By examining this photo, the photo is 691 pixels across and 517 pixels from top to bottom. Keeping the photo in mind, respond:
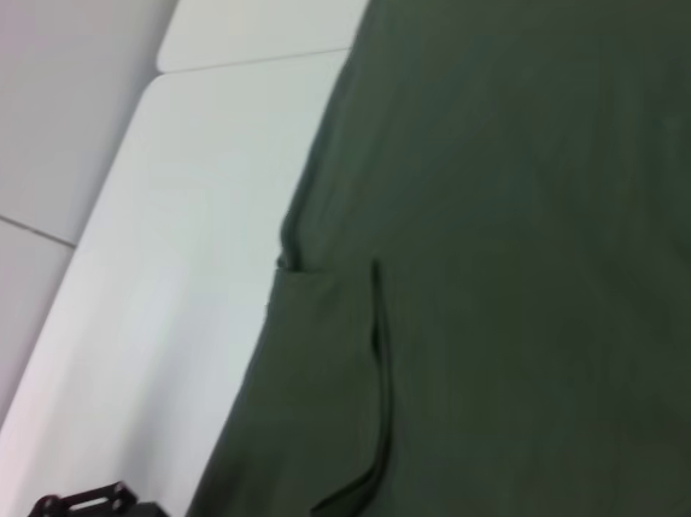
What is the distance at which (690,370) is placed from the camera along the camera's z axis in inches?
12.99

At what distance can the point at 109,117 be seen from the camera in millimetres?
826

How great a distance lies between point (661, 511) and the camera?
318 mm

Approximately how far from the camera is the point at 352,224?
1.697 ft

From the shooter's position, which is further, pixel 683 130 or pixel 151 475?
pixel 151 475

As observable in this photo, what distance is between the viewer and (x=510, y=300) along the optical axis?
1.344 feet

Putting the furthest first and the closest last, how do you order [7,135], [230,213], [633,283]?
1. [7,135]
2. [230,213]
3. [633,283]

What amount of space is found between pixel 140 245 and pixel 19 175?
0.164 metres

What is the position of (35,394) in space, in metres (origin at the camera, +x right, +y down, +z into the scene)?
(-0.313, 0.137, 0.749)

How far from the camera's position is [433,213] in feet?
1.547

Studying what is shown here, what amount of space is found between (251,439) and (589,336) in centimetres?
24.5

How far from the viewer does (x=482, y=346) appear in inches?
16.17

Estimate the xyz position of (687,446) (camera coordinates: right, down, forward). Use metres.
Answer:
(0.148, 0.082, 0.320)

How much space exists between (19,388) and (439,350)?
0.532 meters

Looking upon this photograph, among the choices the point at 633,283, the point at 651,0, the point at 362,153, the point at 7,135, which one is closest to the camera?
the point at 633,283

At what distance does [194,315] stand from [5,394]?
0.299 meters

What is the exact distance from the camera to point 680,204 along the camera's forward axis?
1.189ft

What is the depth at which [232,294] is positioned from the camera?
1.943 feet

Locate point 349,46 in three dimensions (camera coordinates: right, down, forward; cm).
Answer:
(0.3, -17.6, 60.3)

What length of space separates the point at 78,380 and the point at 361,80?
39.1 centimetres

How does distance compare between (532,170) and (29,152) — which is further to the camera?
(29,152)

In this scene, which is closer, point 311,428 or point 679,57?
point 679,57

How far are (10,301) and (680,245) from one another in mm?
665
